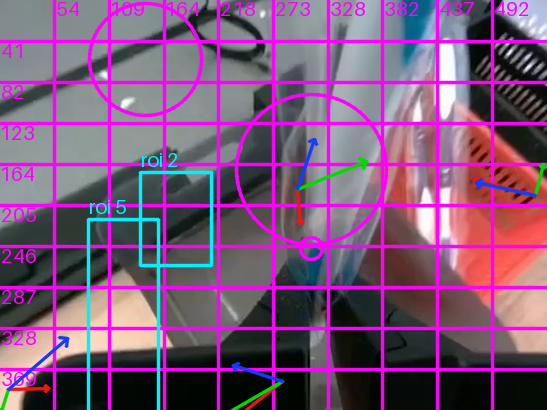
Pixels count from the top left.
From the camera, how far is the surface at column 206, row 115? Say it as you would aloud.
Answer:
one hundred thirty-seven centimetres
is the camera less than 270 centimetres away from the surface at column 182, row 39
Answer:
yes
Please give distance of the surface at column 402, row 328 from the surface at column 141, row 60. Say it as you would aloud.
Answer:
one hundred sixty-two centimetres
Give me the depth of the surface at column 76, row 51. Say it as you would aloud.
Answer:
one hundred forty-nine centimetres
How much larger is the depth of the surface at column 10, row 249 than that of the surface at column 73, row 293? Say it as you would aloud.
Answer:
thirty-eight centimetres
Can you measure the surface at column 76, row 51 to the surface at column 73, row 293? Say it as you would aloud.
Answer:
one hundred fifty-five centimetres
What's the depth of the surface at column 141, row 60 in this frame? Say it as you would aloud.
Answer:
one hundred forty-eight centimetres
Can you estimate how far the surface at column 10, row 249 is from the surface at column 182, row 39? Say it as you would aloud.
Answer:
one hundred eighteen centimetres
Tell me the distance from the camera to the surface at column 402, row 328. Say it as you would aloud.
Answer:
six centimetres
